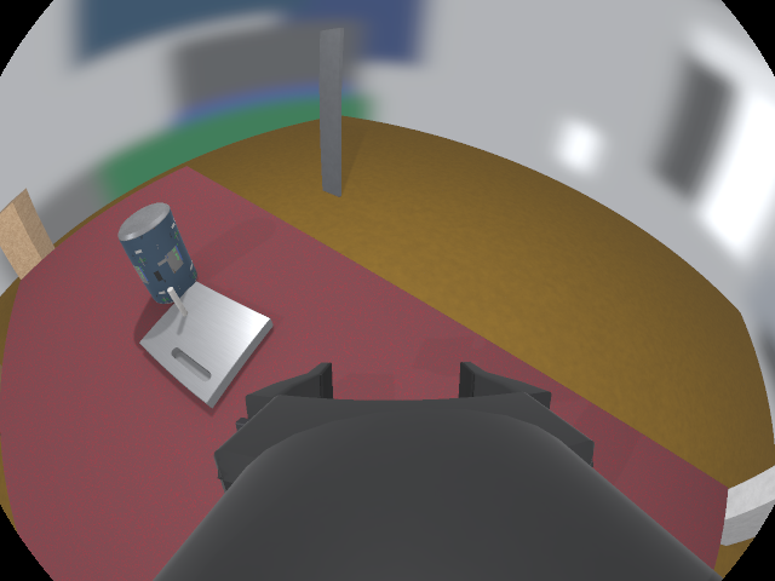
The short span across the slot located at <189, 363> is 0.011 meters.
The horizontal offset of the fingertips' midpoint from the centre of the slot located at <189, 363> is 0.195 meters.
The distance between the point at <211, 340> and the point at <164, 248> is 0.120 meters.
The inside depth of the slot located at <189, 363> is 0.009 meters.
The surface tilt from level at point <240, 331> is 0 degrees.
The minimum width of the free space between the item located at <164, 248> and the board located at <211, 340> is 0.007 meters.
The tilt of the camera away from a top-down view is 44 degrees.
